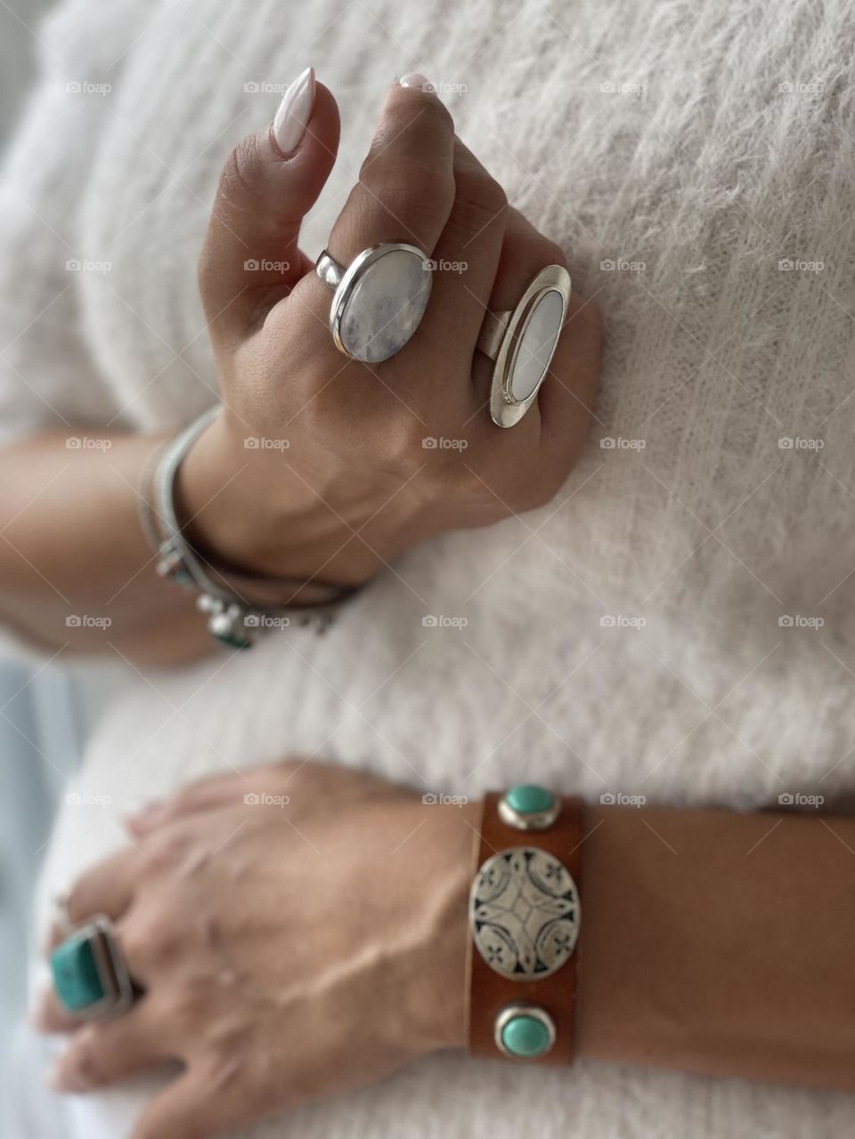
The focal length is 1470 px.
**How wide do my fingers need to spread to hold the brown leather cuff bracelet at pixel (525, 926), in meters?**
around 0.022 m

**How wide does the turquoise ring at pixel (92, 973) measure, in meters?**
around 0.024 m

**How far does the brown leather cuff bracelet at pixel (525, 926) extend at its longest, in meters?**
around 0.056 m

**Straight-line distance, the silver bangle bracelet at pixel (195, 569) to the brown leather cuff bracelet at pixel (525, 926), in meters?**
around 0.119 m

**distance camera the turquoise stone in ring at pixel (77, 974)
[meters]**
around 0.363 m

